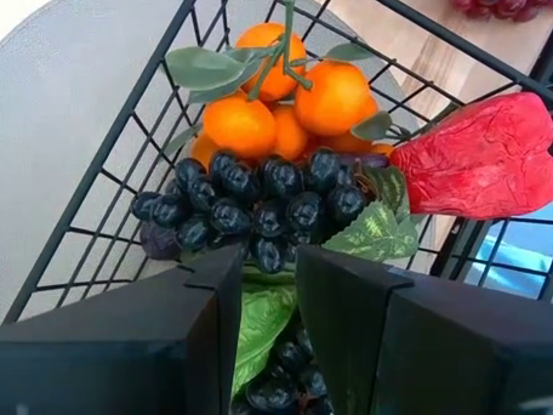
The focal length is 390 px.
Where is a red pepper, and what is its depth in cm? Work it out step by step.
Position in the image: (477, 166)
Edges: (463, 107), (490, 217)
Apparent size = √((490 - 463)² + (217 - 107)²) = 113 px
Physical size ≈ 5.8 cm
Depth = focal length · physical size / apparent size = 390 · 5.8 / 113 = 20.0 cm
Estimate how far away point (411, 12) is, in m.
0.191
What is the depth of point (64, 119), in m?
0.290
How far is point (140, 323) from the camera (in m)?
0.047
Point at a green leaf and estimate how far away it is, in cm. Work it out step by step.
Position in the image: (203, 68)
Edges: (169, 67), (243, 67)
Apparent size = 243 - 169 = 74 px
Physical size ≈ 3.9 cm
Depth = focal length · physical size / apparent size = 390 · 3.9 / 74 = 20.6 cm
